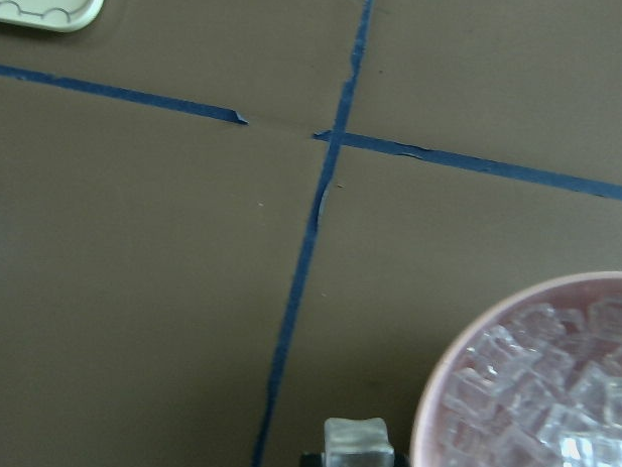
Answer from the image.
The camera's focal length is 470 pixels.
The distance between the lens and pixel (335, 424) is 15.3 centimeters.
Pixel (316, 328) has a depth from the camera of 34.6 centimeters.
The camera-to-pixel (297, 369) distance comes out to 34.4 centimeters.
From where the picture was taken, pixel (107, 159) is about 39.8 centimeters away.
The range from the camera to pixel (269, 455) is 34.0 centimeters.
